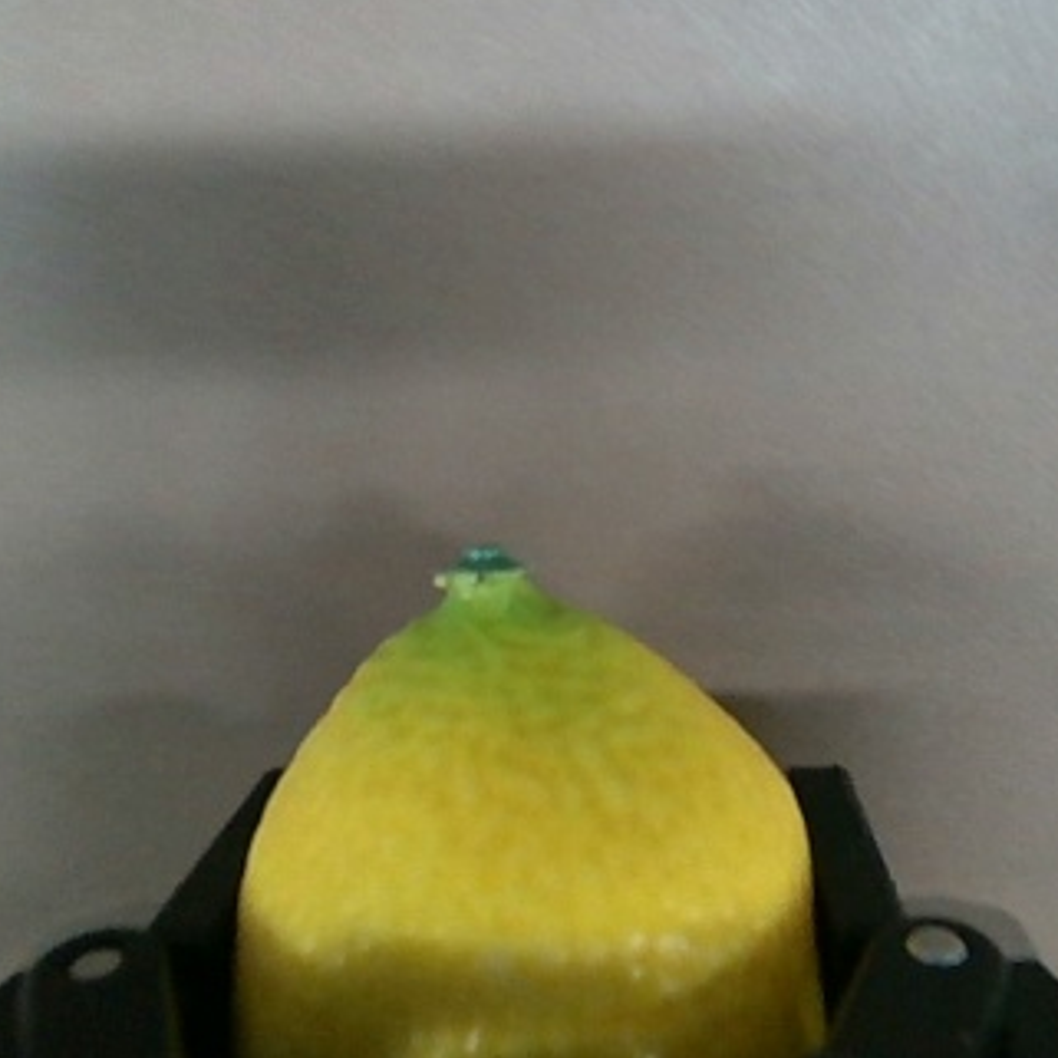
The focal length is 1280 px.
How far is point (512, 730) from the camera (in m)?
0.119
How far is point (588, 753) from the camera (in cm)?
11.7
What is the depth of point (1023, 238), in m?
0.163
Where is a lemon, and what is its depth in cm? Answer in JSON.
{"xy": [525, 891], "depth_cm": 10.5}
